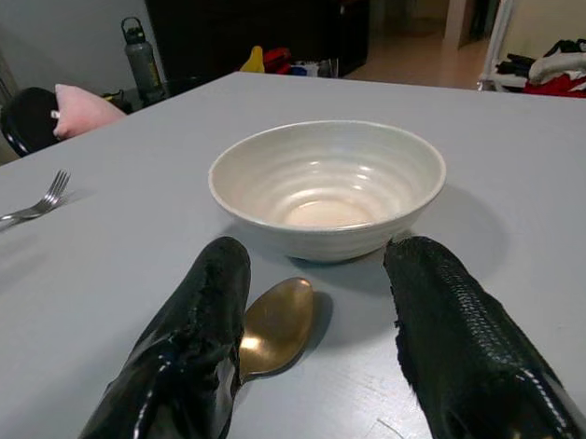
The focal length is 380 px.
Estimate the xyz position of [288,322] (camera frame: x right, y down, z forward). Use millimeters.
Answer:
(-2, 57, 209)

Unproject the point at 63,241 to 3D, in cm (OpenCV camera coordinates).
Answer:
(-19.0, 1.9, 31.4)

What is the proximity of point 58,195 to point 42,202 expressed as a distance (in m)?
0.01

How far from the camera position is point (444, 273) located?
7.6cm

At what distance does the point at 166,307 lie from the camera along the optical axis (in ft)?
0.23

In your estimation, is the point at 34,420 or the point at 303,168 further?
the point at 303,168

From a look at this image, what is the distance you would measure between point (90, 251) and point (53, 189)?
111 mm

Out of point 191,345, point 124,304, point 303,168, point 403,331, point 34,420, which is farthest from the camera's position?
point 303,168

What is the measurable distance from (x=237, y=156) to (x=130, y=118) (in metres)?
0.38

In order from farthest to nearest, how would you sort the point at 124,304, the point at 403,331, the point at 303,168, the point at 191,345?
the point at 303,168 → the point at 124,304 → the point at 403,331 → the point at 191,345

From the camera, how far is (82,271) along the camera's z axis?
0.917 feet

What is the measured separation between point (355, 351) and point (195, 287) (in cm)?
14.7

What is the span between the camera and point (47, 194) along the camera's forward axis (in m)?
0.36

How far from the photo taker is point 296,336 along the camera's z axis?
20.3 centimetres

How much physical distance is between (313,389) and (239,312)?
12.0cm

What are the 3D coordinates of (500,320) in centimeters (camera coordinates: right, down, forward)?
(3.5, 1.7, 6.4)

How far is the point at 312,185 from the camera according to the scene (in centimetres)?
31.0

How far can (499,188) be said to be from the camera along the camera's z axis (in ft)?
1.03

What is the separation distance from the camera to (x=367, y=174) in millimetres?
298

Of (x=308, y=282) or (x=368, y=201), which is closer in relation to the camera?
(x=308, y=282)

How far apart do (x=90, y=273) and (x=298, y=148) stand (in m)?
0.18

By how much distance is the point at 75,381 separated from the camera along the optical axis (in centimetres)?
20.4
